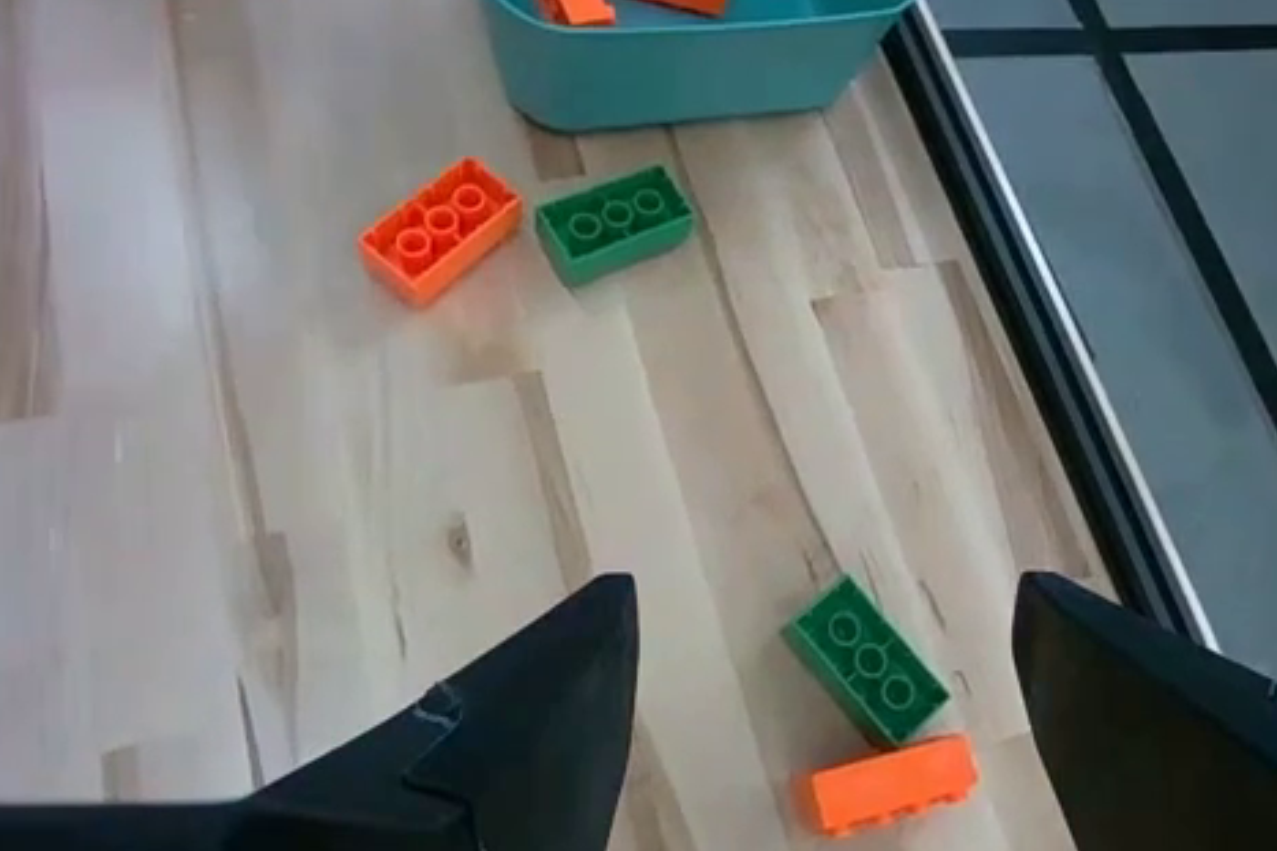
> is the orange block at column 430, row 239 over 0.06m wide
No.
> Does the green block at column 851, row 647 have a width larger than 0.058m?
No.
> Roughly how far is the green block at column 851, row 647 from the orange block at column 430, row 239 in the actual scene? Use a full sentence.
The real-world distance between the green block at column 851, row 647 and the orange block at column 430, row 239 is approximately 0.243m.
